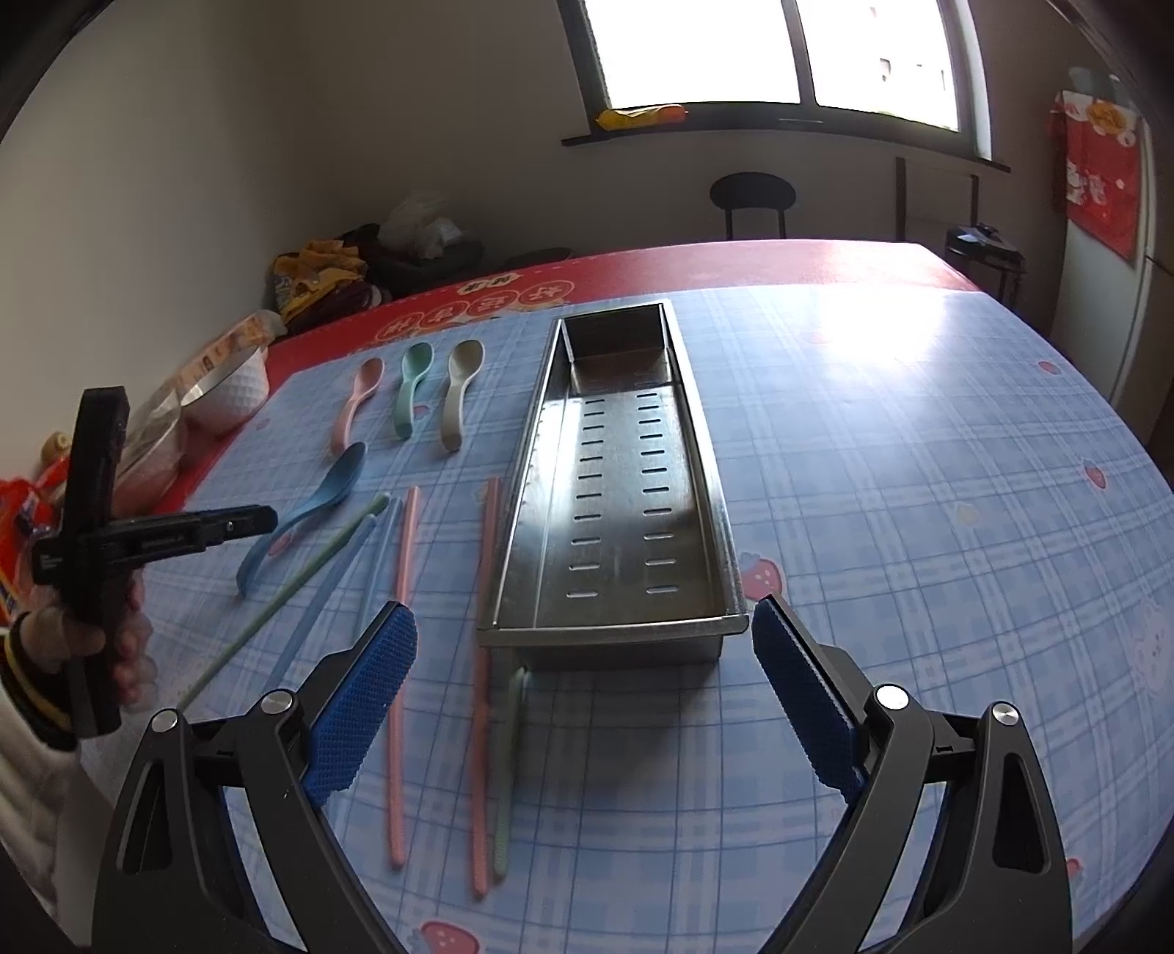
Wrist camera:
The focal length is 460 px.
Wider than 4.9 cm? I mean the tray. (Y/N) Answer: Y
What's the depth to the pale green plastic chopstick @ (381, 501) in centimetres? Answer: 28.6 cm
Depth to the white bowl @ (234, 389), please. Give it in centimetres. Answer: 45.6 cm
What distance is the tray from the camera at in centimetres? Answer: 22.2 cm
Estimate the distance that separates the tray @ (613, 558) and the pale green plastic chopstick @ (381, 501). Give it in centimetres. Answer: 16.6 cm
